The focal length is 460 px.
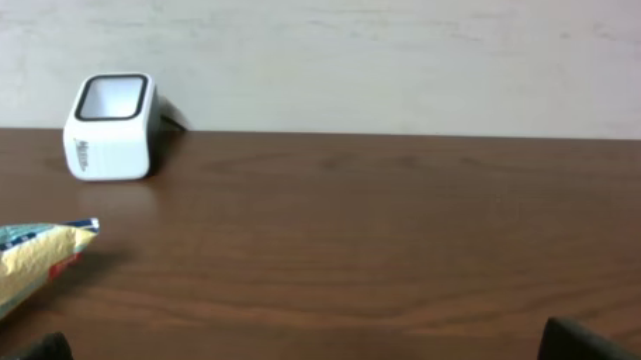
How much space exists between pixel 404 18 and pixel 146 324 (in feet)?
1.429

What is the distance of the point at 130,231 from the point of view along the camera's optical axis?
1.333 feet

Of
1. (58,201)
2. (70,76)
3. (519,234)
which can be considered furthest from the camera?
(70,76)

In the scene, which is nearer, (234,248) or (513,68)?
(234,248)

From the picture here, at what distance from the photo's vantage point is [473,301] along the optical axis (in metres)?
0.338

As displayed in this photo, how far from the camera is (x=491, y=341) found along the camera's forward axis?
1.003 ft

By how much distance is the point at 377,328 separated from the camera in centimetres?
31.3

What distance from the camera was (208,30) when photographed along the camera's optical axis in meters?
0.556

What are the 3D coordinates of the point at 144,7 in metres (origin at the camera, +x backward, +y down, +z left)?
(-0.544, -0.206, 0.212)

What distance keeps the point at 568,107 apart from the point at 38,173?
25.54 inches

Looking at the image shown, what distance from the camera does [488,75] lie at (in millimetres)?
581

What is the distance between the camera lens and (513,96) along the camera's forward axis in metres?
0.592

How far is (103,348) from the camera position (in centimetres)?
29.2

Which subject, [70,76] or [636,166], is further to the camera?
[70,76]

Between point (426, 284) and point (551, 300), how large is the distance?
90 millimetres

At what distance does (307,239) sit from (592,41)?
430 mm

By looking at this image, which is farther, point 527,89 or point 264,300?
point 527,89

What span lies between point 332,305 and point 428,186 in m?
0.207

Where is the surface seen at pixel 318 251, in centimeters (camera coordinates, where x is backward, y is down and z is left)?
(-38.8, 6.1, 0.2)

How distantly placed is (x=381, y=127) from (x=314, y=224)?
9.30 inches

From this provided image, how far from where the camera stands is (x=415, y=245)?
15.65 inches

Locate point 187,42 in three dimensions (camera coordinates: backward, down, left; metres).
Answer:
(-0.563, -0.169, 0.165)

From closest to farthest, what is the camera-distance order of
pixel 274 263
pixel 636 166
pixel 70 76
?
1. pixel 274 263
2. pixel 636 166
3. pixel 70 76
